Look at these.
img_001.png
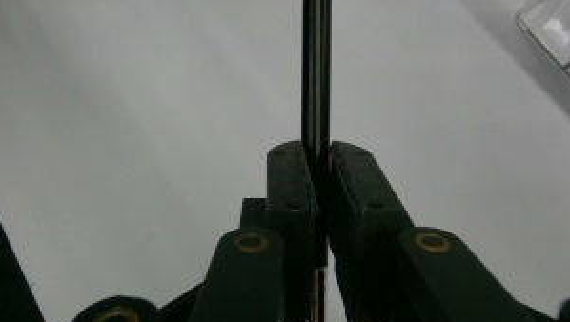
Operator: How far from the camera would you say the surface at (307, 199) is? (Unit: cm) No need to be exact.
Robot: 8
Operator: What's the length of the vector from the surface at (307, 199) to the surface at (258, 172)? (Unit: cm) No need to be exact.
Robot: 16
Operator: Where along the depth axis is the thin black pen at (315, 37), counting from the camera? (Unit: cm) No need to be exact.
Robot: 9
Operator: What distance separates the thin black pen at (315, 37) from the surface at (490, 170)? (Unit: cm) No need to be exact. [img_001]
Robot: 18
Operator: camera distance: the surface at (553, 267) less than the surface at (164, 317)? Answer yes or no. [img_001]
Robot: no
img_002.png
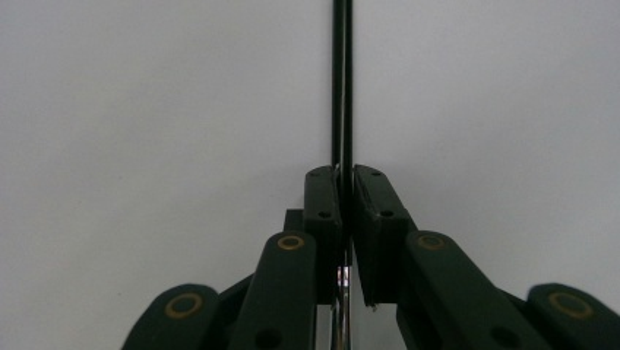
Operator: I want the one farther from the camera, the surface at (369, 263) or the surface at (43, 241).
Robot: surface at (43, 241)
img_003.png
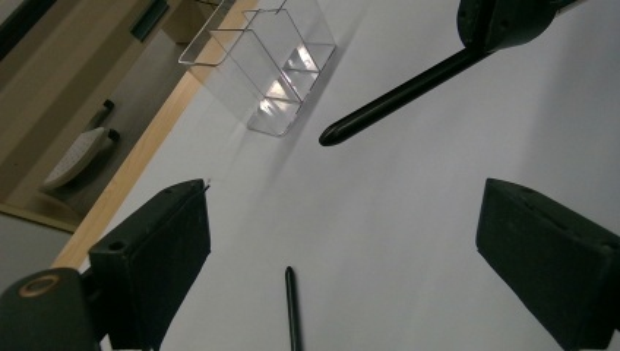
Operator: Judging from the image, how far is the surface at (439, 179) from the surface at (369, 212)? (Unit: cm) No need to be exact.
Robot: 6
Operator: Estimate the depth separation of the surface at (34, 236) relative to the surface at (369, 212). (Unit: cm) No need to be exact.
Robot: 92
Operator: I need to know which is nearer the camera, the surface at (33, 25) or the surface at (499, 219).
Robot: surface at (499, 219)
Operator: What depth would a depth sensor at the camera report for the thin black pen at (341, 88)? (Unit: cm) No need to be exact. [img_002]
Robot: 11
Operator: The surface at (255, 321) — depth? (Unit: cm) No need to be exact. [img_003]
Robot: 24
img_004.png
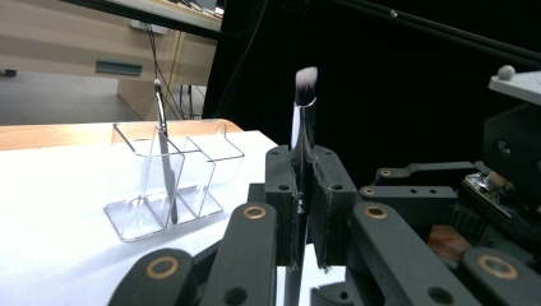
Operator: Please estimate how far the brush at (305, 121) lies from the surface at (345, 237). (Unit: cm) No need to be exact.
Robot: 4
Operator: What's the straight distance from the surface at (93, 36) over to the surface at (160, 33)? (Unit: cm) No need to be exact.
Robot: 31
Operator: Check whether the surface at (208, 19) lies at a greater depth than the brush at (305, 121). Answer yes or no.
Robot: yes
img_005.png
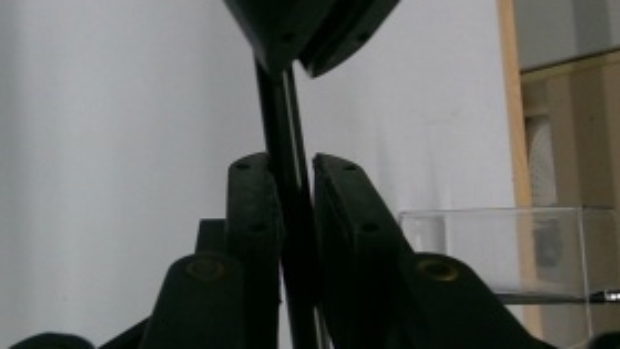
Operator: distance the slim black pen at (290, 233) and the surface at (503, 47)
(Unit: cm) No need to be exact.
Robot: 50
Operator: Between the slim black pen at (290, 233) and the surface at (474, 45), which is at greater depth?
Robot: surface at (474, 45)
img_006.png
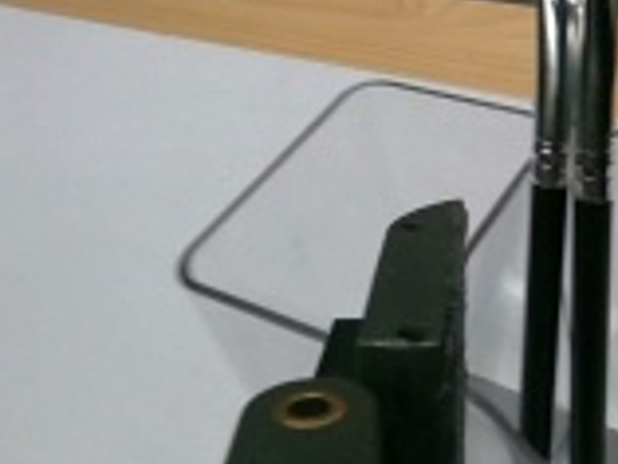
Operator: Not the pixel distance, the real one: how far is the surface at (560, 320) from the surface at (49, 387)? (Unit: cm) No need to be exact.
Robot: 19
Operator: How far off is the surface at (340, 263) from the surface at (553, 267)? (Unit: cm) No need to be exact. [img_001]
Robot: 18
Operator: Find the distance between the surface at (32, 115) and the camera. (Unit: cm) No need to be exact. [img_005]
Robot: 16
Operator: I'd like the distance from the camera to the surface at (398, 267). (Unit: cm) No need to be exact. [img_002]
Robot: 7
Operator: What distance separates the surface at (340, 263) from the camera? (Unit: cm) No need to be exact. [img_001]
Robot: 9
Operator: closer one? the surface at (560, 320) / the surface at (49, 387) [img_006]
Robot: surface at (560, 320)
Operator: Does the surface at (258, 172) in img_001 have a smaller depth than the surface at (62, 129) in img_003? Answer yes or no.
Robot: yes
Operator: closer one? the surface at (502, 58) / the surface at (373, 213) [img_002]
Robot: surface at (373, 213)
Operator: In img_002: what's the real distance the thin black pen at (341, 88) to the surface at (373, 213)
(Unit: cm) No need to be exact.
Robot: 6
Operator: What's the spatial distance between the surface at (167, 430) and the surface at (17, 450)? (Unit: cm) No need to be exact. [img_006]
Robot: 5
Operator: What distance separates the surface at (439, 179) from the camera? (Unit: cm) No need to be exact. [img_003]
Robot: 23
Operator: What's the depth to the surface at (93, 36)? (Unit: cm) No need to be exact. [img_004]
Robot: 122
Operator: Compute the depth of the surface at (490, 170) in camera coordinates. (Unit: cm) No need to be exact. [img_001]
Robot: 23
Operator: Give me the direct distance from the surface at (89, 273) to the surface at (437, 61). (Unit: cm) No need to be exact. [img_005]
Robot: 30
